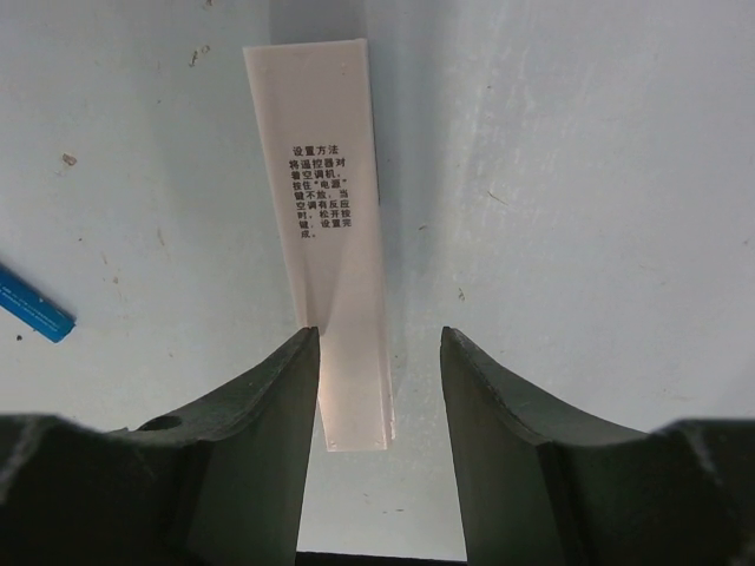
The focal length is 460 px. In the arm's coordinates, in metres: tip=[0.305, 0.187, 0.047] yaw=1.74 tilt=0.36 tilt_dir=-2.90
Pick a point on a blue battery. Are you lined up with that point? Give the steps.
Blue battery: at (19, 300)
Where the gripper would land: (379, 335)
Error right in the image ≈ -0.138 m
Error up in the image ≈ -0.002 m
Image right, in the arm's axes = (cos(yaw), sin(yaw)) = (cos(1.74), sin(1.74)) = (-0.168, 0.986)
Image up, in the arm's axes = (-sin(yaw), cos(yaw)) = (-0.986, -0.168)
Move = error right * image right + error up * image up = -0.138 * (-0.168, 0.986) + (-0.002) * (-0.986, -0.168) = (0.025, -0.136) m
New position = tip + move = (0.305, 0.187) + (0.025, -0.136) = (0.330, 0.051) m
Length of the move = sqrt(0.025^2 + (-0.136)^2) = 0.138 m
Lined up (within 0.02 m)? 0.138 >= 0.02, so no
